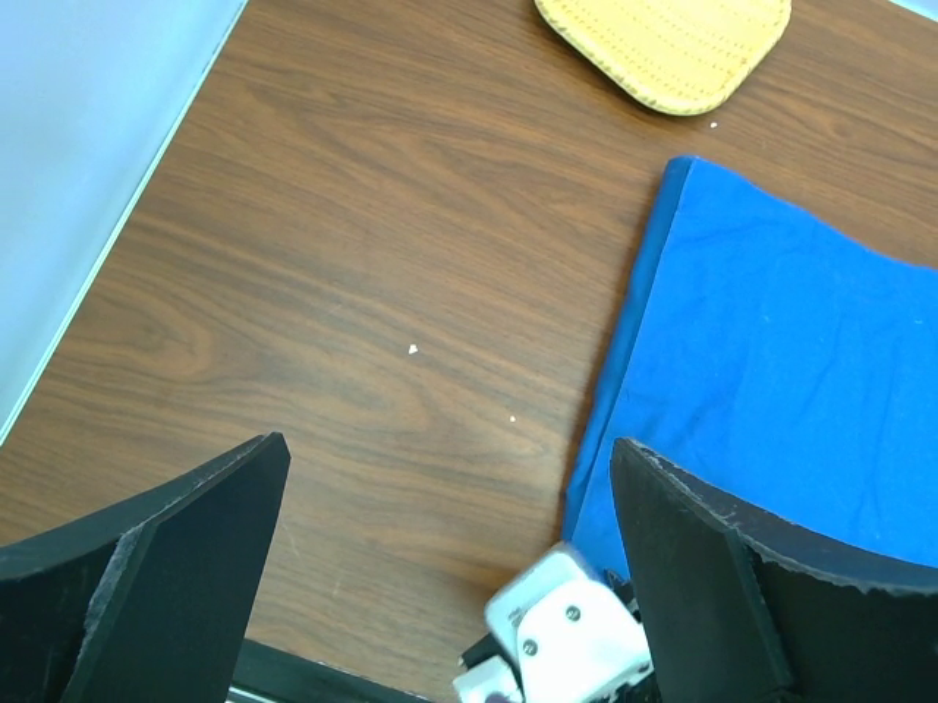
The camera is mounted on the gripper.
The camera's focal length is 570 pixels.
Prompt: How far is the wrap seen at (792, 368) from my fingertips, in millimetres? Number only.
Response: 335

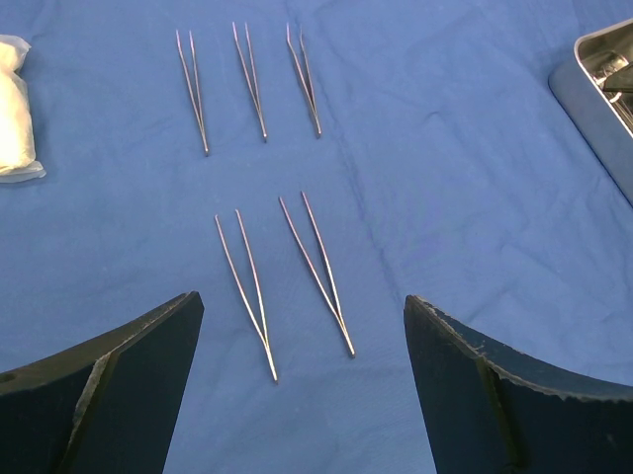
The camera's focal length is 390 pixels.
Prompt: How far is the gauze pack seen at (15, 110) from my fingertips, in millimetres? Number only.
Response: 266

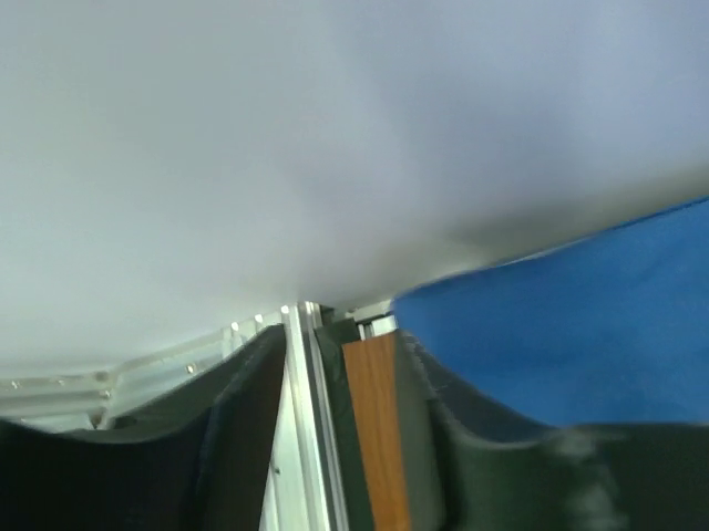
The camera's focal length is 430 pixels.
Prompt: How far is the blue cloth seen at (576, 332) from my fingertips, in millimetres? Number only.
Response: 154

